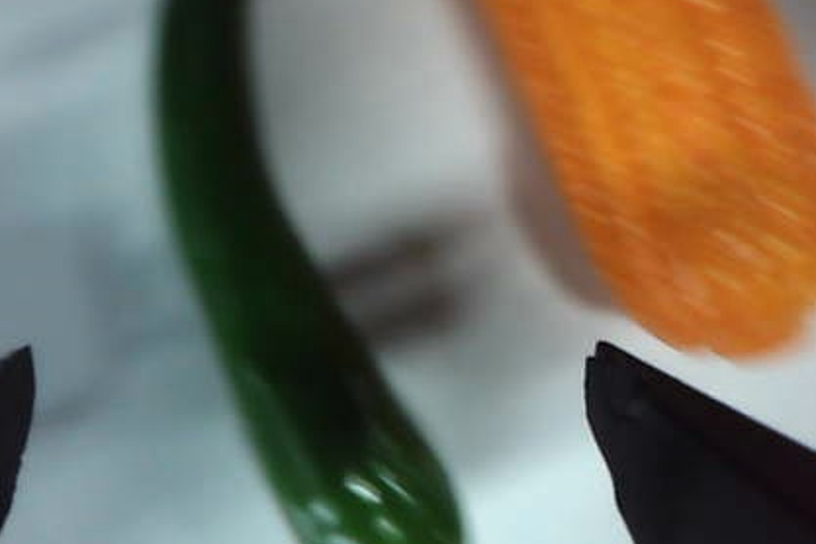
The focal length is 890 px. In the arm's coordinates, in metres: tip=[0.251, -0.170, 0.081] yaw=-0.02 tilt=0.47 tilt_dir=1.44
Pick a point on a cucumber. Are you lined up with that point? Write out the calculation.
Cucumber: at (278, 294)
Going straight down, the gripper lands at: (305, 366)
Gap right in the image ≈ -0.005 m
Gap up in the image ≈ 0.013 m
Image right, in the arm's axes = (cos(yaw), sin(yaw)) = (cos(-0.02), sin(-0.02)) = (1.000, -0.020)
Image up, in the arm's axes = (-sin(yaw), cos(yaw)) = (0.020, 1.000)
Move = gap right × image right + gap up × image up = -0.005 × (1.000, -0.020) + 0.013 × (0.020, 1.000) = (-0.005, 0.013) m
New position = tip + move = (0.251, -0.170) + (-0.005, 0.013) = (0.246, -0.157) m
Length of the move = √((-0.005)² + 0.013²) = 0.014 m
Lined up (within 0.02 m)? 0.014 < 0.02, so yes
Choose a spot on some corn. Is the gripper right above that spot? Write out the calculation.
Corn: at (640, 61)
Going straight down, the gripper lands at: (305, 366)
Gap right in the image ≈ 0.058 m
Gap up in the image ≈ 0.052 m
Image right, in the arm's axes = (cos(yaw), sin(yaw)) = (cos(-0.02), sin(-0.02)) = (1.000, -0.020)
Image up, in the arm's axes = (-sin(yaw), cos(yaw)) = (0.020, 1.000)
Move = gap right × image right + gap up × image up = 0.058 × (1.000, -0.020) + 0.052 × (0.020, 1.000) = (0.059, 0.051) m
New position = tip + move = (0.251, -0.170) + (0.059, 0.051) = (0.310, -0.119) m
Length of the move = √(0.059² + 0.051²) = 0.078 m
Lined up (within 0.02 m)? 0.078 ≥ 0.02, so no
